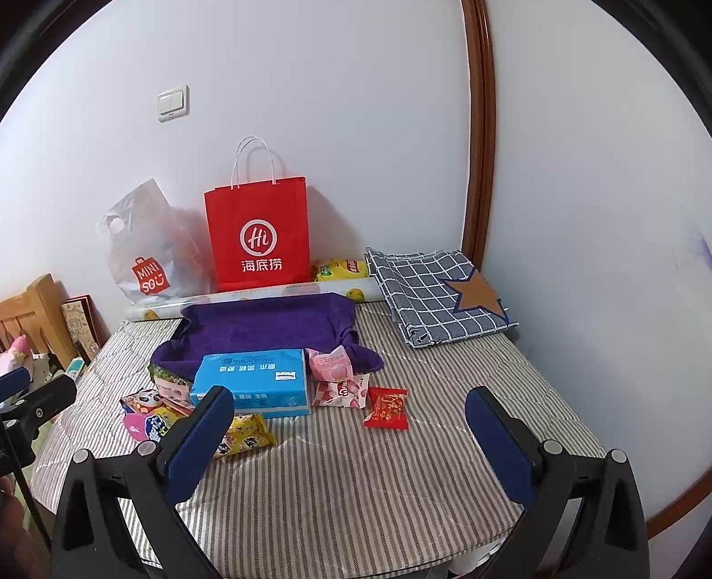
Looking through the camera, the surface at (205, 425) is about 77 mm away.
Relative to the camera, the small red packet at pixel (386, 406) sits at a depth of 332 mm.
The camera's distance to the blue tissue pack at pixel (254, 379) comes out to 319 mm.
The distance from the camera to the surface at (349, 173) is 656 mm.
